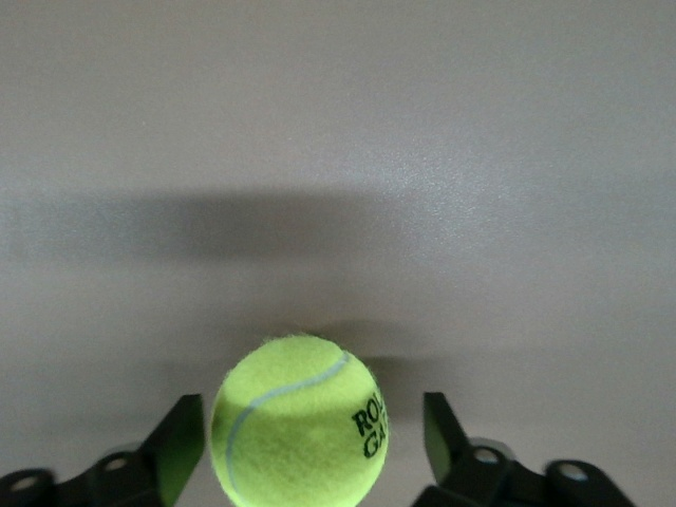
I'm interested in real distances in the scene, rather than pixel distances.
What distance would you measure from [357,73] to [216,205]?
0.08 metres

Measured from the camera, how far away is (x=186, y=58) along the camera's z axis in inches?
6.77

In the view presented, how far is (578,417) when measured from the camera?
0.19 m

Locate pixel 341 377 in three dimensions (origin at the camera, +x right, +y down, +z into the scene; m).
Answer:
(0.000, 0.044, 0.147)

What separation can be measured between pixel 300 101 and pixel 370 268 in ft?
0.26

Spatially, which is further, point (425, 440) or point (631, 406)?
point (631, 406)

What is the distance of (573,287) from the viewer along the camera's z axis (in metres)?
0.18

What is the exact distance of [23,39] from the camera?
0.17 metres

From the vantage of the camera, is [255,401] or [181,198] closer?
[255,401]

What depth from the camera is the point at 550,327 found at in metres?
0.18

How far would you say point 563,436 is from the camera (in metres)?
0.19

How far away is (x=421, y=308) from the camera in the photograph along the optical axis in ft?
0.60

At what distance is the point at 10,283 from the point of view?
18.2 cm

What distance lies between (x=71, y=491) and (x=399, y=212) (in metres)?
0.14

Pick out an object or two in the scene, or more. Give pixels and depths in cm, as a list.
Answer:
- brown worktop (423, 138): 17.6 cm
- fuzzy yellow-green tennis ball (300, 420): 13.5 cm

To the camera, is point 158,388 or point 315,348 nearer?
point 315,348

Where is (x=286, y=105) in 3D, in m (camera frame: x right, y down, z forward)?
(-0.023, -0.064, 0.174)

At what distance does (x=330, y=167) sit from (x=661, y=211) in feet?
0.49
